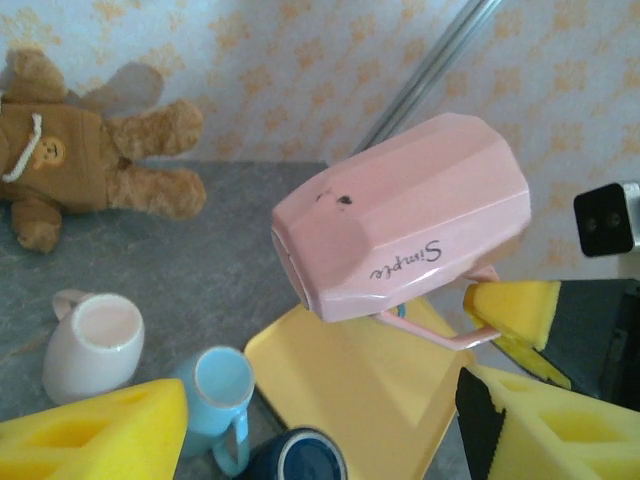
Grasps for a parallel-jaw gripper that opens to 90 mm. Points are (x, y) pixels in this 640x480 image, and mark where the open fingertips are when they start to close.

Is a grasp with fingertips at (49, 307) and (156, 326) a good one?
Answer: Yes

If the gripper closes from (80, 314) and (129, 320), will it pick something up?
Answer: No

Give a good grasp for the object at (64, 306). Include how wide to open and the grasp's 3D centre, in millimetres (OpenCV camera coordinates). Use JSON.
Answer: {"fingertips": [[39, 323], [147, 325]], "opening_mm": 85, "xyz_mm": [-193, 74, 346]}

